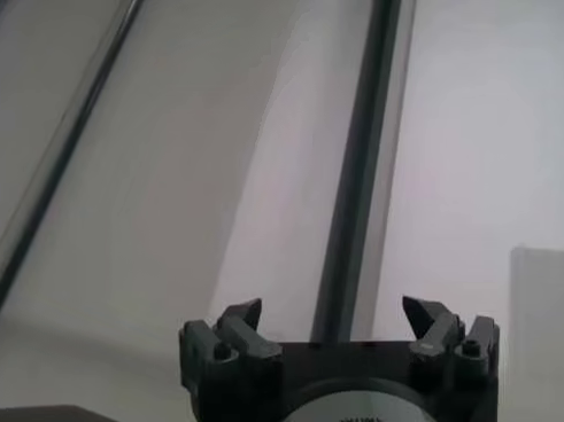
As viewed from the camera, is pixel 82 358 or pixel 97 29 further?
pixel 97 29

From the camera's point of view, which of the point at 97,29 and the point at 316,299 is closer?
the point at 316,299

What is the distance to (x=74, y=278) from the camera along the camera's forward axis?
4.123 ft

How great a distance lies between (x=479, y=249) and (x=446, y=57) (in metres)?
0.546

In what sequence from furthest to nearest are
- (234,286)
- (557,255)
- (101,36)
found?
1. (101,36)
2. (234,286)
3. (557,255)

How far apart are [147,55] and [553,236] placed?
4.720ft

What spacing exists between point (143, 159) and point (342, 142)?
67.2 centimetres

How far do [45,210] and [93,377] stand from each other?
0.611 m

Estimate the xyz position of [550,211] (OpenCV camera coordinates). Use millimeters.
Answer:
(603, 1, 796)

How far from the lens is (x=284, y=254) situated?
1.027 meters

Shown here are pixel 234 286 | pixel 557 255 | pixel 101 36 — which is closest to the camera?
pixel 557 255

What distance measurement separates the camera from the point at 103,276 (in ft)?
3.999

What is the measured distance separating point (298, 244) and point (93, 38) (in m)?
1.273

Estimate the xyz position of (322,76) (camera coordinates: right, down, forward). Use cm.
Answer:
(12.4, -41.0, 115.6)

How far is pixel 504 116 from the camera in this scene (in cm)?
90.5

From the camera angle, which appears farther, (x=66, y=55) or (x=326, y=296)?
(x=66, y=55)

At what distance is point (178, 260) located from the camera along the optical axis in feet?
3.727

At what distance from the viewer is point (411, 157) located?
37.81 inches

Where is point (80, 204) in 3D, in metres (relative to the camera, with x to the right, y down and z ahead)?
(-0.669, -0.020, 1.339)

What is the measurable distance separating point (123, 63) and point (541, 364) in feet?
5.309

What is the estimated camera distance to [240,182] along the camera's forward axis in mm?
1140

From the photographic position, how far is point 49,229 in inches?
53.23

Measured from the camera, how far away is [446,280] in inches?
33.06
